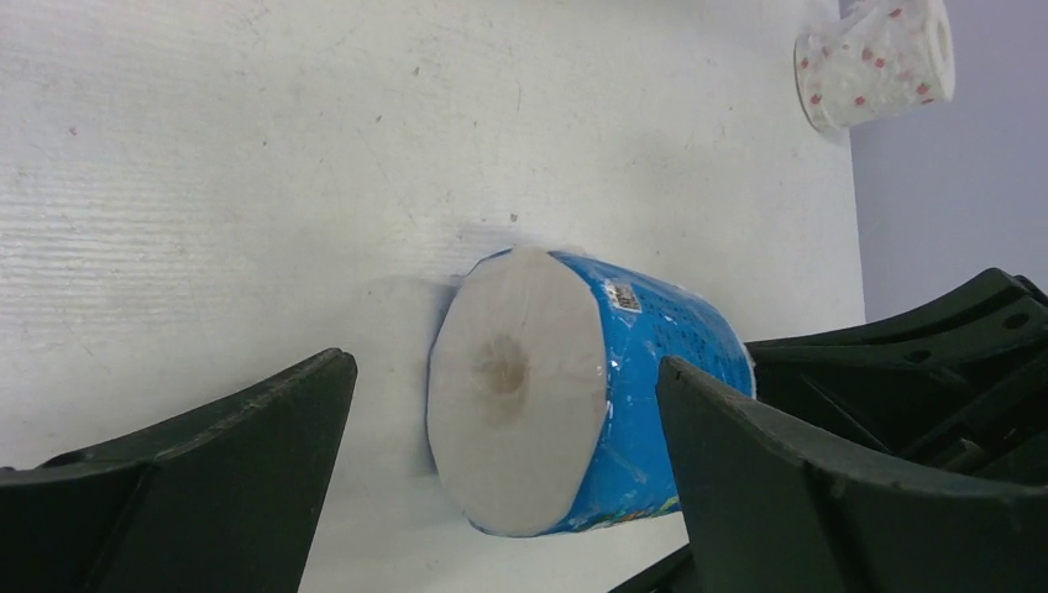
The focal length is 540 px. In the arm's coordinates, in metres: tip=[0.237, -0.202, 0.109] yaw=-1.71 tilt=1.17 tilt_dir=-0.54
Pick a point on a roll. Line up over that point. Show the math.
Roll: pixel (561, 328)
Spot straight below the gripper: (349, 365)
Error right in the picture: about 0.039 m
Error up in the picture: about 0.014 m
Picture right, in the arm's axes = (cos(yaw), sin(yaw)) = (cos(-1.71), sin(-1.71)) = (-0.139, -0.990)
Picture up, in the arm's axes = (-sin(yaw), cos(yaw)) = (0.990, -0.139)
Move = error right * picture right + error up * picture up = 0.039 * (-0.139, -0.990) + 0.014 * (0.990, -0.139) = (0.008, -0.041) m
Target = tip + move = (0.237, -0.202) + (0.008, -0.041) = (0.245, -0.243) m
Distance to move = sqrt(0.008^2 + (-0.041)^2) = 0.042 m
Lined up before moving (within 0.02 m)? 0.042 >= 0.02, so no
